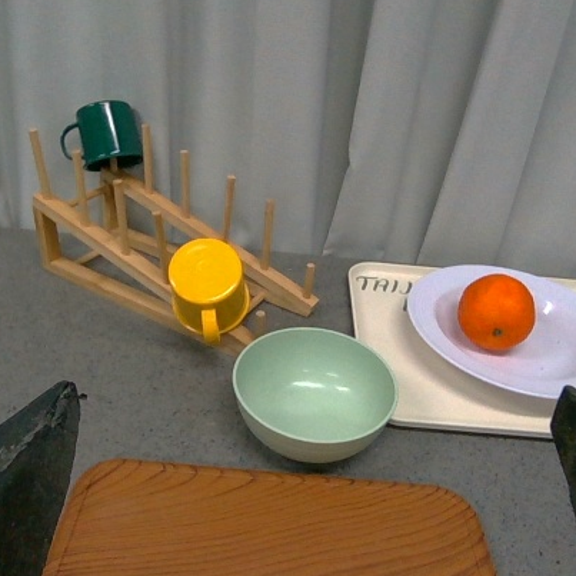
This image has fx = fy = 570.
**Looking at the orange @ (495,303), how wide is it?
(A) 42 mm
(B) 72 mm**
(B) 72 mm

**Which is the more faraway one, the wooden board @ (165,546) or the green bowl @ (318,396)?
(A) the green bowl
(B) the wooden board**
(A) the green bowl

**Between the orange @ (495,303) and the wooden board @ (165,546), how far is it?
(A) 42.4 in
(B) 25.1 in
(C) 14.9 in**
(C) 14.9 in

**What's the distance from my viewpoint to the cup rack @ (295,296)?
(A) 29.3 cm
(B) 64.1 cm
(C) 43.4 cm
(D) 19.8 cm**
(B) 64.1 cm

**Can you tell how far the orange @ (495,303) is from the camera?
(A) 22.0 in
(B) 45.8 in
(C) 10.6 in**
(A) 22.0 in

